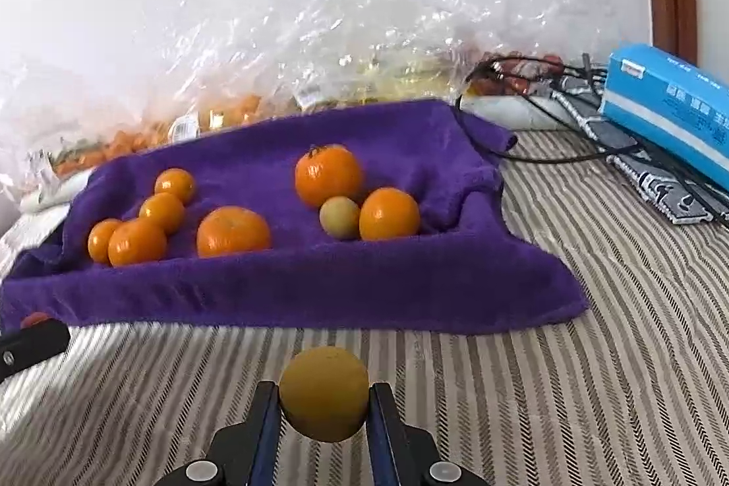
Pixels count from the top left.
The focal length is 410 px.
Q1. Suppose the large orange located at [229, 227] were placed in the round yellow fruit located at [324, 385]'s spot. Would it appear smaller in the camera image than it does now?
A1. no

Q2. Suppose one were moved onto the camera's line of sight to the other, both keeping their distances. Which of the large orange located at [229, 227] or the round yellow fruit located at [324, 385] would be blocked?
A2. the large orange

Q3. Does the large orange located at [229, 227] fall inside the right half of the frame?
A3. no

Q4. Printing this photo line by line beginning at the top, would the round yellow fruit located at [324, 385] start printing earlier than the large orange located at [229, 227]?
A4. no

